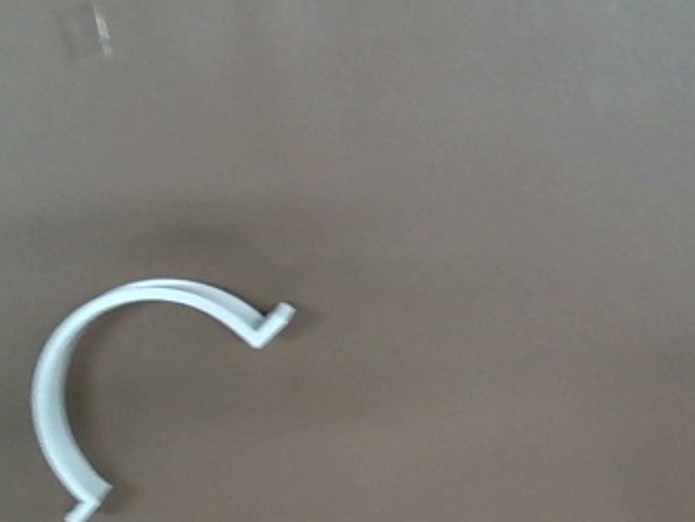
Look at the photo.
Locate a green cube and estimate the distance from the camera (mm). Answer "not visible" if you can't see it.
not visible
Distance of the curved strip at column 53, row 391 relative to the spot at column 568, row 42 (mm)? Answer "not visible" if you can't see it.
363 mm
In this photo, does the spot at column 533, row 439 lie less than 900 mm from the point the shot was taken from?
yes
I want to know how far the spot at column 593, row 475 is from the spot at column 499, row 518. [mm]
66 mm
